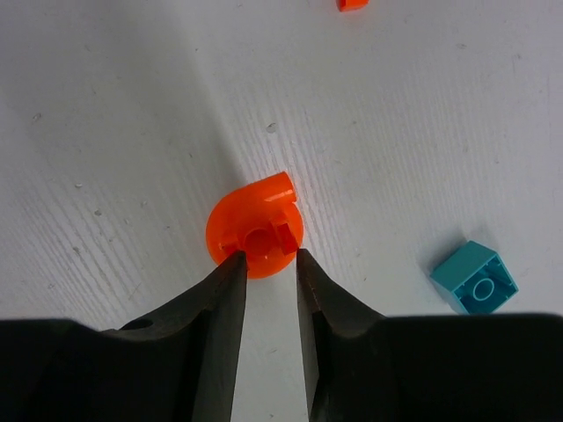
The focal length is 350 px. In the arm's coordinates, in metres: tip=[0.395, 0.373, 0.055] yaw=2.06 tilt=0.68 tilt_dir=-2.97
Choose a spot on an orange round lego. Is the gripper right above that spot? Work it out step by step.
Orange round lego: at (255, 223)
Spot straight below the gripper: (266, 250)
Gap right in the picture ≈ -0.005 m
Gap up in the picture ≈ 0.013 m
Picture right, in the arm's axes = (cos(yaw), sin(yaw)) = (cos(2.06), sin(2.06)) = (-0.470, 0.883)
Picture up, in the arm's axes = (-sin(yaw), cos(yaw)) = (-0.883, -0.470)
Move = gap right · picture right + gap up · picture up = -0.005 · (-0.470, 0.883) + 0.013 · (-0.883, -0.470) = (-0.009, -0.011) m
New position = tip + move = (0.395, 0.373) + (-0.009, -0.011) = (0.386, 0.362) m
Length of the move = √((-0.009)² + (-0.011)²) = 0.014 m
Lined up (within 0.02 m)? 0.014 < 0.02, so yes
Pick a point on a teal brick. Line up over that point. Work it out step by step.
Teal brick: at (474, 278)
Spot straight below the gripper: (266, 250)
Gap right in the picture ≈ 0.111 m
Gap up in the picture ≈ -0.024 m
Picture right, in the arm's axes = (cos(yaw), sin(yaw)) = (cos(2.06), sin(2.06)) = (-0.470, 0.883)
Picture up, in the arm's axes = (-sin(yaw), cos(yaw)) = (-0.883, -0.470)
Move = gap right · picture right + gap up · picture up = 0.111 · (-0.470, 0.883) + (-0.024) · (-0.883, -0.470) = (-0.031, 0.109) m
New position = tip + move = (0.395, 0.373) + (-0.031, 0.109) = (0.364, 0.482) m
Length of the move = √((-0.031)² + 0.109²) = 0.113 m
Lined up to begin with (within 0.02 m)? 0.113 ≥ 0.02, so no
